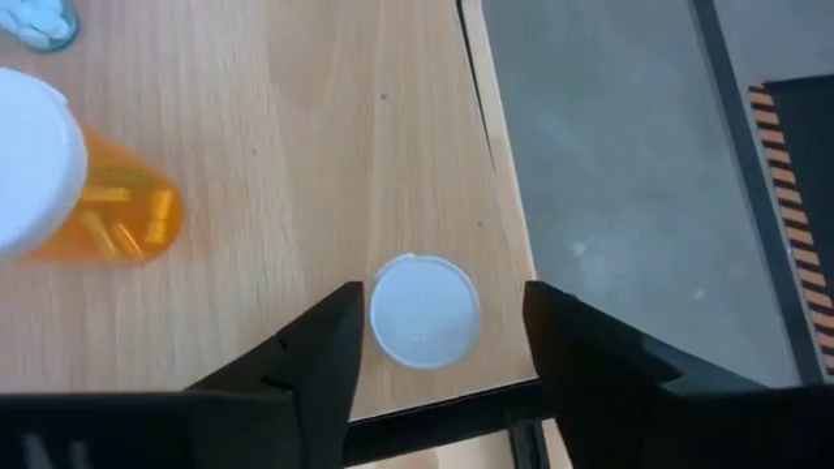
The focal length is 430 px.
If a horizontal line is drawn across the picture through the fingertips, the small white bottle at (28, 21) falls above it.
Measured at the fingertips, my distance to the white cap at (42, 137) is 10.3 cm.
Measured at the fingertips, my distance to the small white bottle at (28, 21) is 17.7 cm.
